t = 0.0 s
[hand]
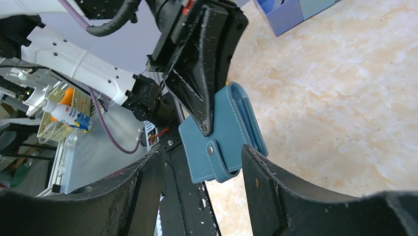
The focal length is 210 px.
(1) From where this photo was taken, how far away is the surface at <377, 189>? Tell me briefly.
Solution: Looks like 0.287 meters.
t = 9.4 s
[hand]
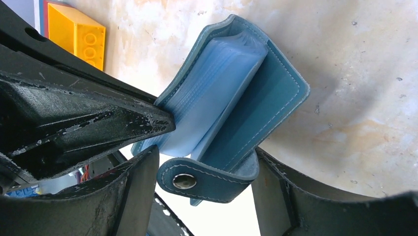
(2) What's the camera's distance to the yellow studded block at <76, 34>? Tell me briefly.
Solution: About 0.232 meters from the camera.
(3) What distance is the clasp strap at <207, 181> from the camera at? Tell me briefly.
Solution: 0.092 meters.
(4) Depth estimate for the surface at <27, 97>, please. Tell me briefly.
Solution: Depth: 0.096 meters.
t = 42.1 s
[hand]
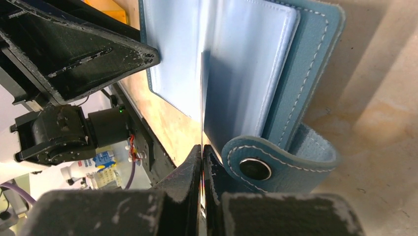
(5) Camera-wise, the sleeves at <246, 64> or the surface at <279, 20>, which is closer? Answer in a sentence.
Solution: It's the surface at <279, 20>.
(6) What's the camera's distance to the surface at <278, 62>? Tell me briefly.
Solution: About 0.078 meters.
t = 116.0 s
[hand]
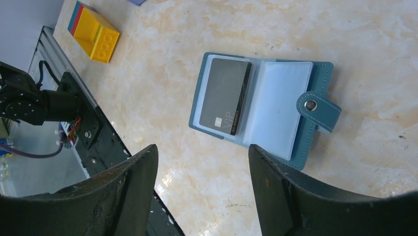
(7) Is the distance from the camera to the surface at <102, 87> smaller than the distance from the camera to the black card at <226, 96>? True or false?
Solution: False
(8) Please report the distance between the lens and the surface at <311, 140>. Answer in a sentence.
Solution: Its depth is about 0.194 meters.
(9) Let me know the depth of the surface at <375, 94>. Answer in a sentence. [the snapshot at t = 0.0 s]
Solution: It's 0.347 meters away.
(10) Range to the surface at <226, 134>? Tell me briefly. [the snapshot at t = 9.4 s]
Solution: Roughly 0.122 meters from the viewpoint.
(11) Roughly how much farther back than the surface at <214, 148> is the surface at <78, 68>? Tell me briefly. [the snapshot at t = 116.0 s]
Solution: Estimated 0.204 meters.
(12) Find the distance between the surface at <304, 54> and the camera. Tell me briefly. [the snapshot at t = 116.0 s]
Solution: 0.220 meters, roughly.
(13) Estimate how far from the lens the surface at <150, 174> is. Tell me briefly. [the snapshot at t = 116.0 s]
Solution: 0.125 meters or so.
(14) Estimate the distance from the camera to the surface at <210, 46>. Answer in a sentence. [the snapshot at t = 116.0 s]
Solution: The camera is 0.284 meters from the surface at <210, 46>.
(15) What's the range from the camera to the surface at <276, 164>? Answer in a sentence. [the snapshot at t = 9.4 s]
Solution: The depth is 0.105 meters.
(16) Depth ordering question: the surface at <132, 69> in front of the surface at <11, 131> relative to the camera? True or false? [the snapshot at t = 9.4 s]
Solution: False
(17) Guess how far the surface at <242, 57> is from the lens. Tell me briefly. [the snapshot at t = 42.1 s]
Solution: About 0.096 meters from the camera.
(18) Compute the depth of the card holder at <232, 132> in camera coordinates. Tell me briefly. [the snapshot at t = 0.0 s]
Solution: Looks like 0.195 meters.
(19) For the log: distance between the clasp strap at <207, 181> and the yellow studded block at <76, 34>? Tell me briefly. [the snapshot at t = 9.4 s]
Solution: Around 0.235 meters, point to point.
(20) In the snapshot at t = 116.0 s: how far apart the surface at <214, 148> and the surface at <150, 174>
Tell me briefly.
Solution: About 0.157 meters apart.
